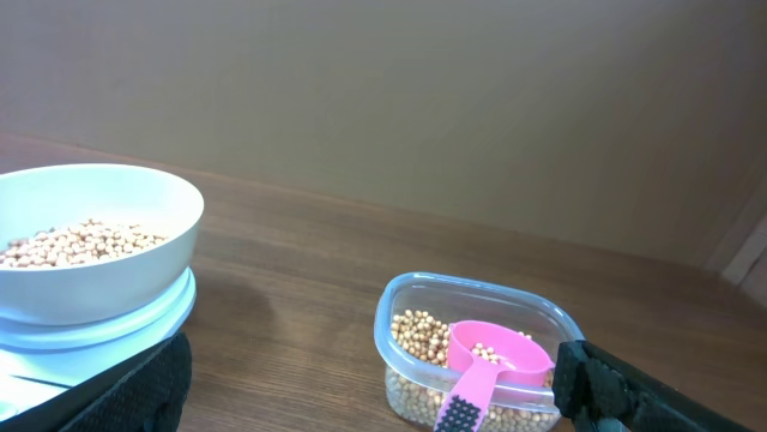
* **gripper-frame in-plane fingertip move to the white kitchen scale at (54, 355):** Left by 22.1 cm, down by 12.4 cm.
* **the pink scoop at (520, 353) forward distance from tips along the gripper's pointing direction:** 16.4 cm.
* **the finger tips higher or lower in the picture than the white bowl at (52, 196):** Lower.
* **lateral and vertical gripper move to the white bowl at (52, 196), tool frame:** Left by 28.7 cm, down by 5.3 cm.
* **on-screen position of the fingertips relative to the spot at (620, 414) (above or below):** Above.
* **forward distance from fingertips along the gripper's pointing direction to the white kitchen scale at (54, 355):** 12.5 cm.
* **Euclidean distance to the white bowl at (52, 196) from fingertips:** 37.7 cm.
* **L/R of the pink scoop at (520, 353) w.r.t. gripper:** Right.
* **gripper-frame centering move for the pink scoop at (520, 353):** Right by 11.1 cm, down by 15.7 cm.
